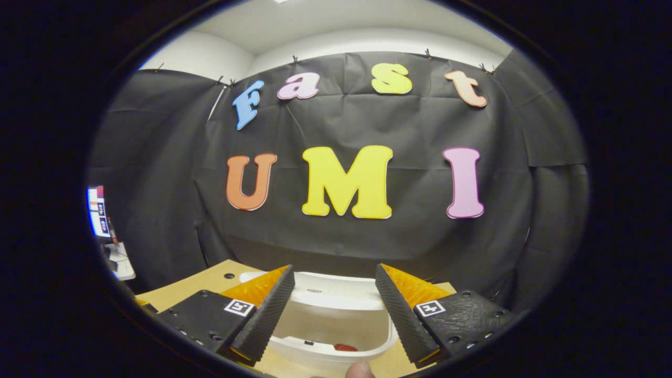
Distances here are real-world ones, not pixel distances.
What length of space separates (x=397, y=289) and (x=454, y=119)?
0.734m

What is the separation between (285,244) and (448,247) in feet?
2.246

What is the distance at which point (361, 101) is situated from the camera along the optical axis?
61.9cm

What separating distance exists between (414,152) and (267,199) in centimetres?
65.9

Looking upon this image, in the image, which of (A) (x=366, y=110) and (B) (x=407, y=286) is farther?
(A) (x=366, y=110)

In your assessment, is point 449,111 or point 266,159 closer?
point 449,111

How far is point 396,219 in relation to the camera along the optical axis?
58.1cm

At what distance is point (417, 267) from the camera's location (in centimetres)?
55.1

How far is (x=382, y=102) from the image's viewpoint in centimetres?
59.4

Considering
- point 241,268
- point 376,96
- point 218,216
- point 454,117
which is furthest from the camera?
point 218,216

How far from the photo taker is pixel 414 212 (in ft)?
1.830

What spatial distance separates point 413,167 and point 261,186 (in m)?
0.656

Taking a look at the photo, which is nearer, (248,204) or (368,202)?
(368,202)

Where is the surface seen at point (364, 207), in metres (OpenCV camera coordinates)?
(0.099, 0.053, 0.619)

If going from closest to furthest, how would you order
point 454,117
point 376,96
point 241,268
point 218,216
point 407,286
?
point 407,286, point 454,117, point 376,96, point 241,268, point 218,216

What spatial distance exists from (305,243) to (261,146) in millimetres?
552

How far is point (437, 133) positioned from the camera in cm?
53.6

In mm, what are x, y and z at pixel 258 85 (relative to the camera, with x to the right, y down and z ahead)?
(-493, -762, 725)

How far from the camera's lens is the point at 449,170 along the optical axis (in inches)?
20.31

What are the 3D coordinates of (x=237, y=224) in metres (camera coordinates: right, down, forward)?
(-0.526, 0.176, 0.743)

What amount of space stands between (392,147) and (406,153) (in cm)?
6.0

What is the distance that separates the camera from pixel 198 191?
2.508 ft

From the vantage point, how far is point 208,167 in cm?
76.0
